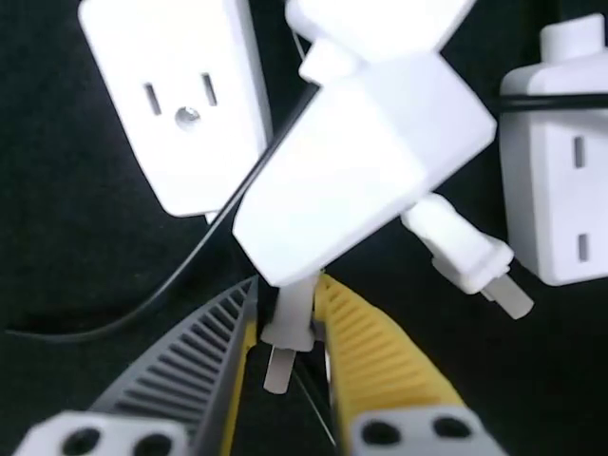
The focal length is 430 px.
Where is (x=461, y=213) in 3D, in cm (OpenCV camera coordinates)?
(5.2, -0.3, 13.4)

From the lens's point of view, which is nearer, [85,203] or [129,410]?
[129,410]

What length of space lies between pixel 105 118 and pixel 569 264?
13.8 cm

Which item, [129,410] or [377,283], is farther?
[377,283]

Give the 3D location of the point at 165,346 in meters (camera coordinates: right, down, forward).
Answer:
(-0.028, 0.028, 0.097)

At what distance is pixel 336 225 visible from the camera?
0.09 meters

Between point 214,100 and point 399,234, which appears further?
point 399,234

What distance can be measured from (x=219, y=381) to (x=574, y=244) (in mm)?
94

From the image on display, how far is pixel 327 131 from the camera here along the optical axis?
0.292ft

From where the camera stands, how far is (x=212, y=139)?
4.11 inches

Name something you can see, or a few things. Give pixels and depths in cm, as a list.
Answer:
- white plug (287, 323): 12.2 cm

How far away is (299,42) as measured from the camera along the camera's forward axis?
4.76 inches

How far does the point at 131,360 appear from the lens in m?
0.17

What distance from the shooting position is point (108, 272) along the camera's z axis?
15.2 cm

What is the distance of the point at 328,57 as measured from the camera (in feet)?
0.33

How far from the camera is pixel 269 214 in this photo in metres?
0.10

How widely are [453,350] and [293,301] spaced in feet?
0.22

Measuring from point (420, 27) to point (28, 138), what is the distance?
12.1cm
